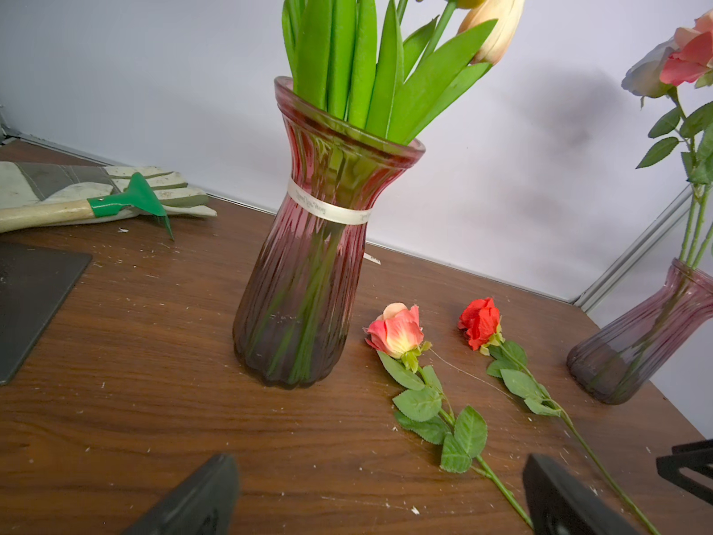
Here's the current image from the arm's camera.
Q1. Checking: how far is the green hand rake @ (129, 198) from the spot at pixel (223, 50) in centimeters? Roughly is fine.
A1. 23 centimetres

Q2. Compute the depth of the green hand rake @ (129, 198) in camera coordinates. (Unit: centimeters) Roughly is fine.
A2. 35 centimetres

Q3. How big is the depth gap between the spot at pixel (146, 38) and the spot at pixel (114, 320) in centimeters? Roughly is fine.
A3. 15 centimetres

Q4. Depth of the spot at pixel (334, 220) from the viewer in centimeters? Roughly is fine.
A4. 21 centimetres

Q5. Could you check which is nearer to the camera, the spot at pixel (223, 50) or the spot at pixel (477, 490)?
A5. the spot at pixel (477, 490)

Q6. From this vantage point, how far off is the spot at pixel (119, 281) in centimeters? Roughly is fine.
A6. 31 centimetres

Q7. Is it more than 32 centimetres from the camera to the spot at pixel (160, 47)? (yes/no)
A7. yes

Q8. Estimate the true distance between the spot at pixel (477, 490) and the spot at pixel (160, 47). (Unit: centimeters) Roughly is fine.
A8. 61 centimetres

